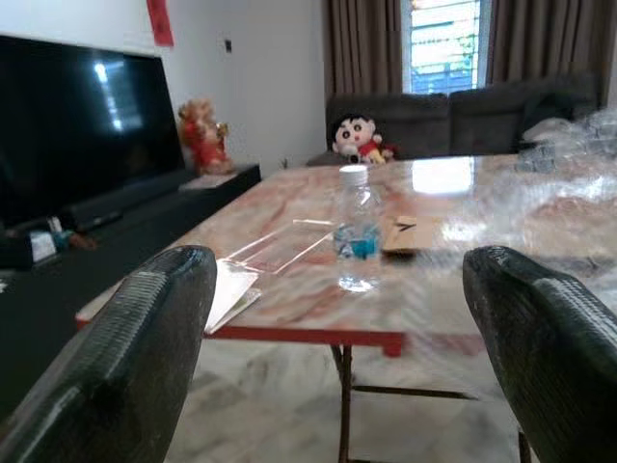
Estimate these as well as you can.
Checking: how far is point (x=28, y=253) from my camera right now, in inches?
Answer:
It's roughly 41.0 inches from the lens.
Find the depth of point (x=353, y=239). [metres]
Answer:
The depth is 0.401 metres.
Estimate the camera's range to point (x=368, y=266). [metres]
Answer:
0.410 metres from the camera.
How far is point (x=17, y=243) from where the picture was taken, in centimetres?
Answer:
103.1 centimetres.
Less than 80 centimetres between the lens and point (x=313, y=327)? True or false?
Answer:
True.
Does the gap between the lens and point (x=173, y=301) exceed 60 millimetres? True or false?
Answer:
True.
